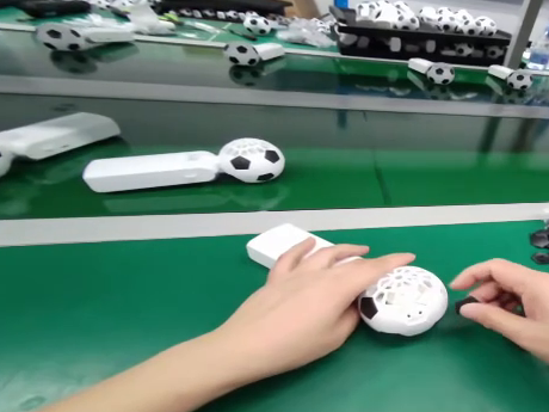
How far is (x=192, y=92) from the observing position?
111.4 cm

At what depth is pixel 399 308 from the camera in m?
0.242

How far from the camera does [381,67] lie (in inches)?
40.95

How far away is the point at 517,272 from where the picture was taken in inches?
7.89

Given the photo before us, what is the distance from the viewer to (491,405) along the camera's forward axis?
0.218 m

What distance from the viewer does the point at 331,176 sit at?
58.3 centimetres

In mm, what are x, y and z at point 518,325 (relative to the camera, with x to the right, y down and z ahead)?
(134, 97, 188)

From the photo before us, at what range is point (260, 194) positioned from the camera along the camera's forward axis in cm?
50.2

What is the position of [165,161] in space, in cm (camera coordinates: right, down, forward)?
(-10.2, -6.0, 47.9)

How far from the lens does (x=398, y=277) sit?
255 mm

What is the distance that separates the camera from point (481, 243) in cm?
34.6
